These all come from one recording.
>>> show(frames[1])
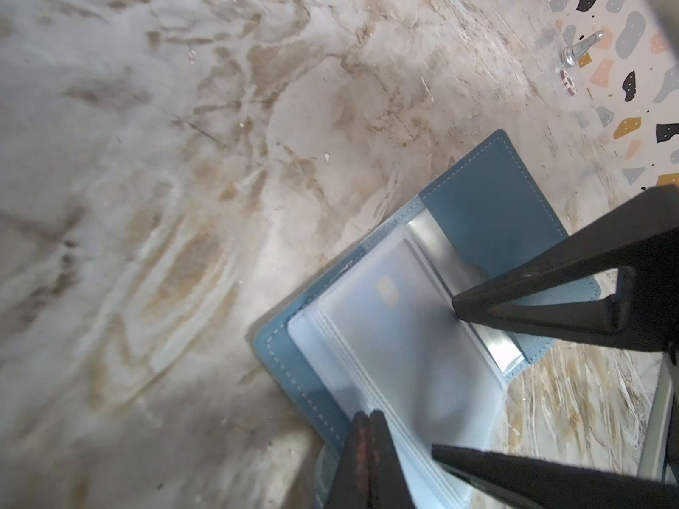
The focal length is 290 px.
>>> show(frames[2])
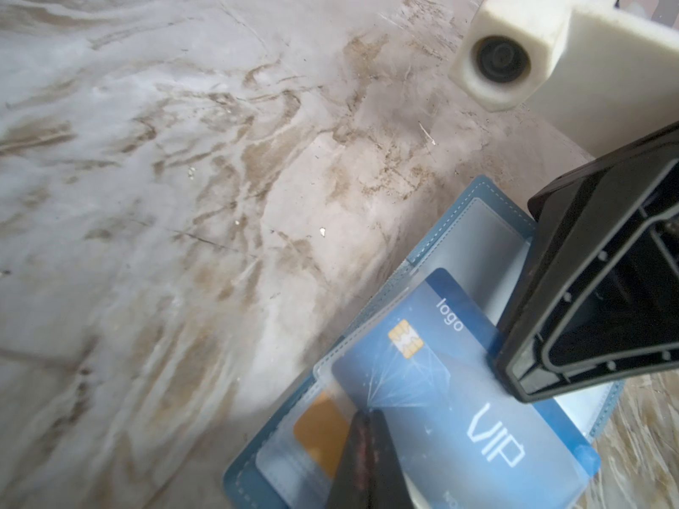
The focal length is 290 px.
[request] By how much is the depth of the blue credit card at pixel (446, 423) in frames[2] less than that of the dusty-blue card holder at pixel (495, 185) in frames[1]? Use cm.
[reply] 5.1
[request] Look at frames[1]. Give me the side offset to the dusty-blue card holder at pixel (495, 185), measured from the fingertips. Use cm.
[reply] 6.4 right
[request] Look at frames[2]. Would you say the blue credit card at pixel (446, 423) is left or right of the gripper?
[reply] right
